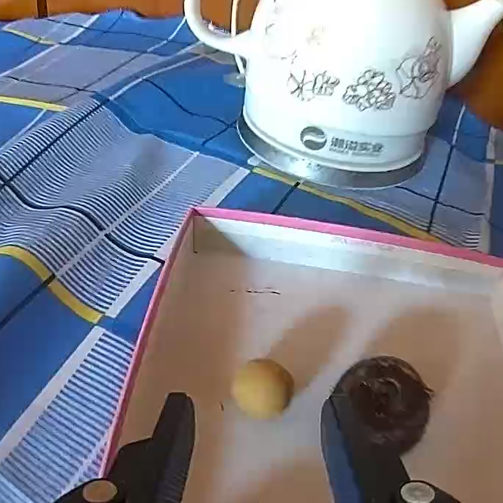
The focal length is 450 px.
Judging by eye, the small yellow fruit at column 260, row 387 is 0.18 m from the camera.
From where the picture was taken, the pink-edged tray is about 0.24 m away.
